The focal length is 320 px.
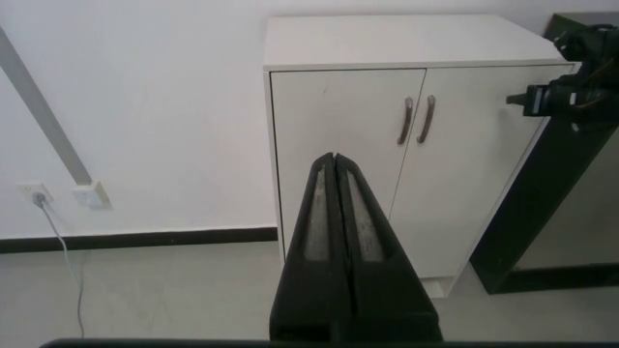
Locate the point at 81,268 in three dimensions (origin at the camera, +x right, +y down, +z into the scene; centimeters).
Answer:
(-81.7, 32.3, 113.8)

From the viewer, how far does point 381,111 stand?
572mm

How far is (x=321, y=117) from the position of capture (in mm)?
564

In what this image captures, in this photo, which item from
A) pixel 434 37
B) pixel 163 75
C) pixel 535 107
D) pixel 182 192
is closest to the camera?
pixel 535 107

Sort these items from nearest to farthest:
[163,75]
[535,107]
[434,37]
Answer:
[535,107] → [434,37] → [163,75]

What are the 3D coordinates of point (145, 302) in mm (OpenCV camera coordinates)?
(-547, 415, 1063)

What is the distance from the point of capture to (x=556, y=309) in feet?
3.562

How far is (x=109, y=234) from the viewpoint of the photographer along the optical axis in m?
1.157

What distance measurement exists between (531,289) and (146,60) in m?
1.409

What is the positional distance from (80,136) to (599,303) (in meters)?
1.762

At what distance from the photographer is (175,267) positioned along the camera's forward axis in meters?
1.144

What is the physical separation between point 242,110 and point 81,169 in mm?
534

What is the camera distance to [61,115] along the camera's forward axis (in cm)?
84.4

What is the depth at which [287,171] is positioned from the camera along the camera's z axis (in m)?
0.636

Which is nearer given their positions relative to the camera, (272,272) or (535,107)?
(535,107)

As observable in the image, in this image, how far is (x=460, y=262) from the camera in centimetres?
93.2

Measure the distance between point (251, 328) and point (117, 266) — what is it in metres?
0.552

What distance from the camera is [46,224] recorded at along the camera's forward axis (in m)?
1.106

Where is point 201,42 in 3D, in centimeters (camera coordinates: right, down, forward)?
(-25.3, -32.4, 75.0)

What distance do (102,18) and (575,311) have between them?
1643 millimetres

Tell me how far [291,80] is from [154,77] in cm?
46.9

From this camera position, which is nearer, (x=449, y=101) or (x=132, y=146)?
(x=449, y=101)

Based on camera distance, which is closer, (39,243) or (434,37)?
(434,37)
